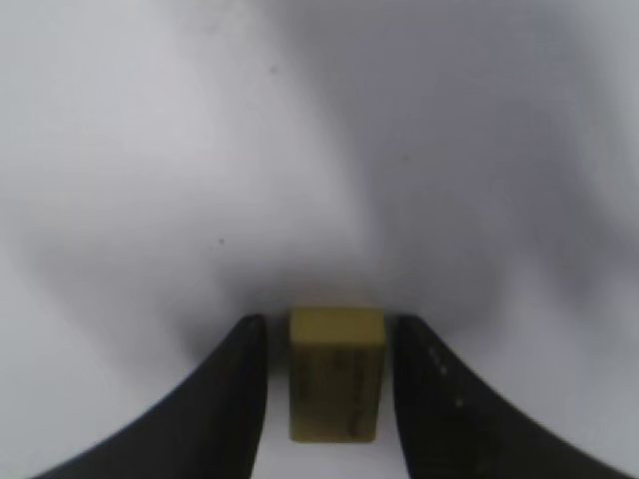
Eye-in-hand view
The small yellow eraser — depth? (in m)
0.112
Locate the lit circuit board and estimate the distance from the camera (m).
not in this picture
I want to know how far the surface at column 191, row 98 is from the camera. (in m)
0.093
Depth to the surface at column 305, row 276, please. (in m)
0.111
